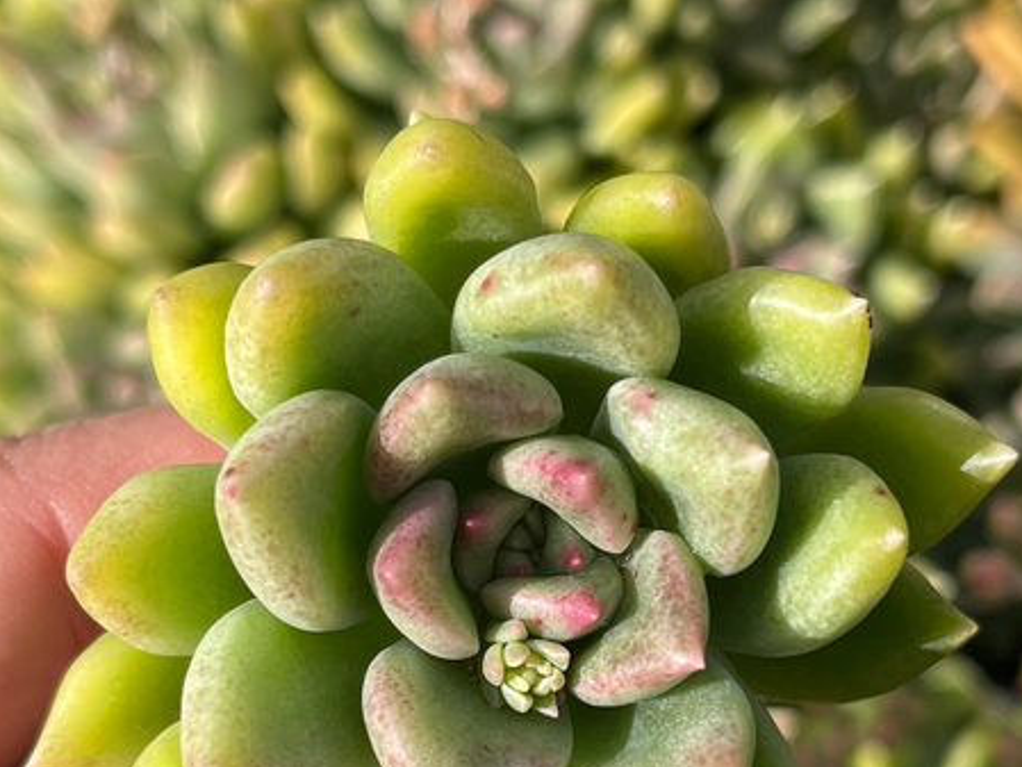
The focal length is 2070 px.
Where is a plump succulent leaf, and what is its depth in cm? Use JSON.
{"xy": [868, 649], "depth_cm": 13.4}
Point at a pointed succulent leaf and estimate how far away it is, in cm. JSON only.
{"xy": [303, 510], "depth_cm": 11.9}
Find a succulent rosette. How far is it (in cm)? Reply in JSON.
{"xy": [508, 572], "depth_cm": 12.8}
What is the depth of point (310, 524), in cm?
11.9
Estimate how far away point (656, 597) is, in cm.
12.2
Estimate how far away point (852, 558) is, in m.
0.121
